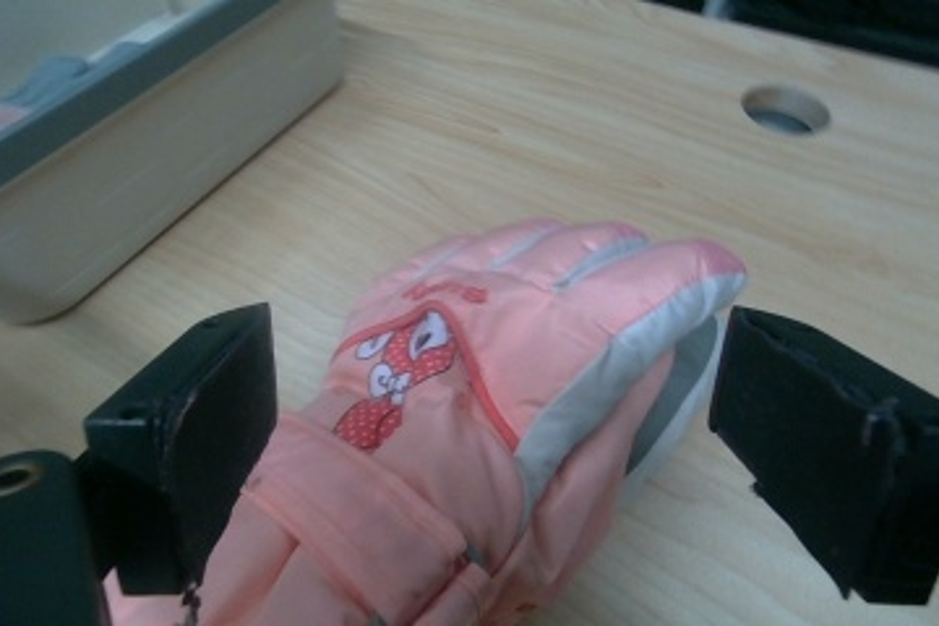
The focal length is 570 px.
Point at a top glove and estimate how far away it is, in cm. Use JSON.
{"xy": [499, 392], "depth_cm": 14.4}
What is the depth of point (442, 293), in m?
0.166
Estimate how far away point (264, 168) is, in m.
0.321
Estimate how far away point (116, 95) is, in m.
0.230
